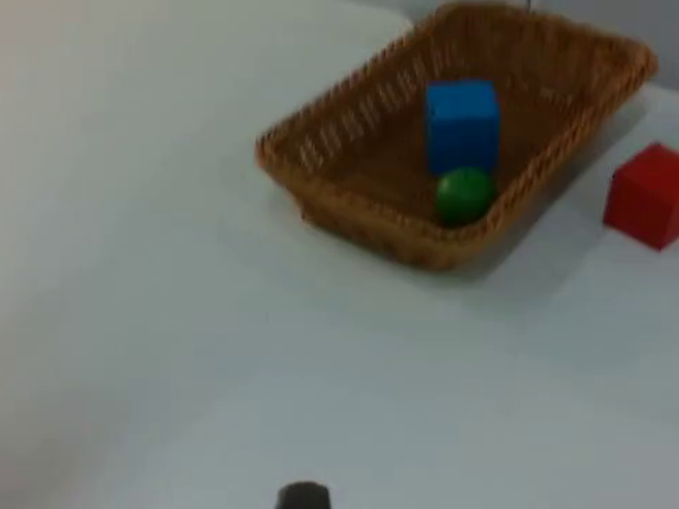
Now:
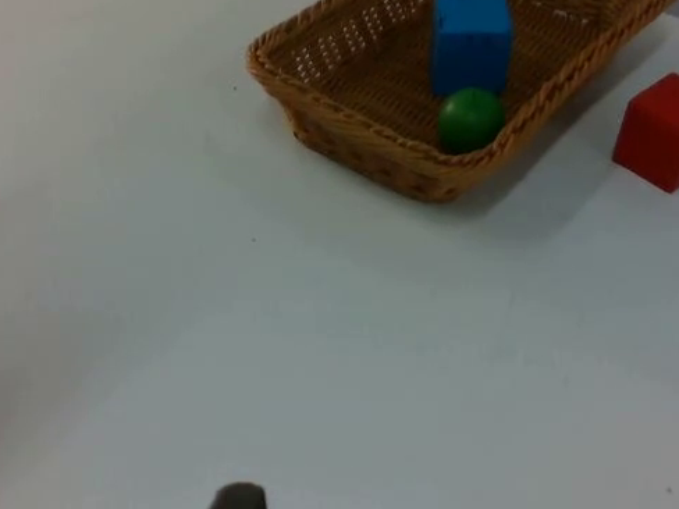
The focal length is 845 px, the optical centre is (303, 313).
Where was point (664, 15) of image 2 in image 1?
[644, 88]
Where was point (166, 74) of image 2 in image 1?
[180, 169]
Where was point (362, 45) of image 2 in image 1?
[361, 133]
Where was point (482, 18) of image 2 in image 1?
[469, 103]
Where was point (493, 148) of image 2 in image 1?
[487, 221]
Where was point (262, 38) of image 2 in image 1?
[267, 132]
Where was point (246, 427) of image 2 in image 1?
[270, 495]
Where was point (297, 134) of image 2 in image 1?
[304, 216]
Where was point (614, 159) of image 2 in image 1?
[605, 222]
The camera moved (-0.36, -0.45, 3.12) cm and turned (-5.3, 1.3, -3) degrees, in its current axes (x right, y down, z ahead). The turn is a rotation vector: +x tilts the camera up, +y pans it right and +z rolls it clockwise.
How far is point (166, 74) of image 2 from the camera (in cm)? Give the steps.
Match in image 1: (180, 169)
Lens distortion: small
Without the rotation = (180, 169) rotated by (5.3, -1.3, 3) degrees = (168, 79)
Shift in y = 79 - 74 = 5 px, too small to triangulate
Estimated depth ≈ 67.1 cm
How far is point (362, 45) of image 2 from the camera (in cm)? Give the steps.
Match in image 1: (361, 133)
Lens distortion: small
Without the rotation = (361, 133) rotated by (5.3, -1.3, 3) degrees = (355, 53)
Shift in y = 53 - 45 = 8 px, too small to triangulate
Estimated depth ≈ 64.0 cm
